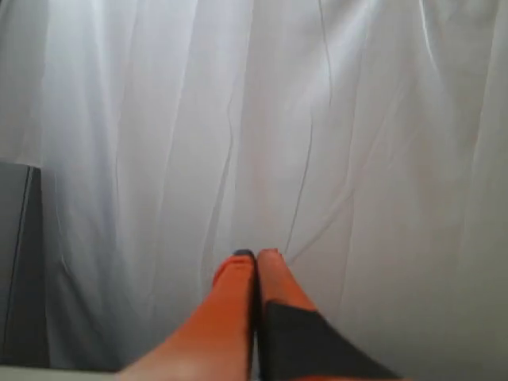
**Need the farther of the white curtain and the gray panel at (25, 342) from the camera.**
the gray panel

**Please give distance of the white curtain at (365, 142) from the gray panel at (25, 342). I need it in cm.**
about 92.3 cm

